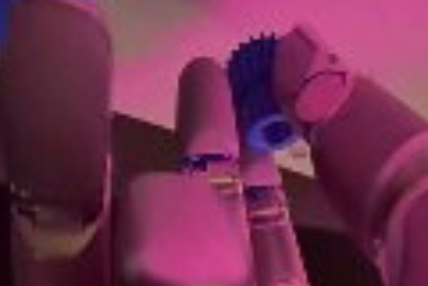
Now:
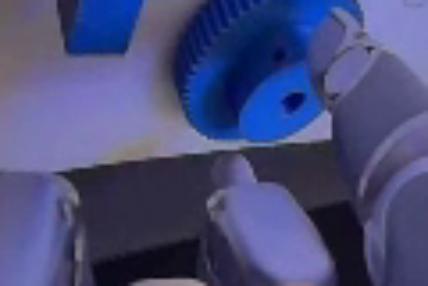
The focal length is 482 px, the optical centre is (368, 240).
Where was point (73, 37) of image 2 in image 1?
moved
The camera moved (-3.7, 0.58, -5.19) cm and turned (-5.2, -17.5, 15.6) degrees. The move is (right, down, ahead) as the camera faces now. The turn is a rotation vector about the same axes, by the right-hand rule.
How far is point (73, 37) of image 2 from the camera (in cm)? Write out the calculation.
In image 1: it moved, so can't triangulate
Estimated depth ≈ 7.1 cm
